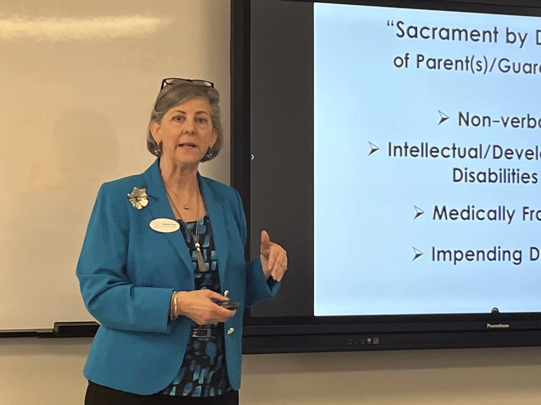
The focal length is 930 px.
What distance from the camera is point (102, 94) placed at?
3.45 metres

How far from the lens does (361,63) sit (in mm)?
3655

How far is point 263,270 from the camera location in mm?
2894

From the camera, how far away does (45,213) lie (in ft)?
11.1

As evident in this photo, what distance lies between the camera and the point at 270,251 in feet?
9.36

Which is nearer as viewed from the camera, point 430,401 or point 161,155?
point 161,155

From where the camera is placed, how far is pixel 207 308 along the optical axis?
102 inches

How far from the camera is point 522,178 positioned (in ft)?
12.6

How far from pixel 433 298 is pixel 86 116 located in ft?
5.02

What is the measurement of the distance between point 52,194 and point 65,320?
46 cm

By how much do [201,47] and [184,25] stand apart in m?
0.11

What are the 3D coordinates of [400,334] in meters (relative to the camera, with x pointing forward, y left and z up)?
(3.64, -0.51, -0.51)

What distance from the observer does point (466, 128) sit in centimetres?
379

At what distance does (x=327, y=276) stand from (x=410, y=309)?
0.37 m

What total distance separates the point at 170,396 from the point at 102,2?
1544 millimetres

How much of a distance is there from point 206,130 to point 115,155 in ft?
2.22

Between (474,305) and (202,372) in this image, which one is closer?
(202,372)

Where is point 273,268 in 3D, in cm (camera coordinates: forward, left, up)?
(284, -1, -20)

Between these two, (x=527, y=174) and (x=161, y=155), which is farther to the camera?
(x=527, y=174)

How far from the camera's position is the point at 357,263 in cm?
364

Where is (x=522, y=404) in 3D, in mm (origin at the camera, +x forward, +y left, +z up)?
(3882, -1042, -837)
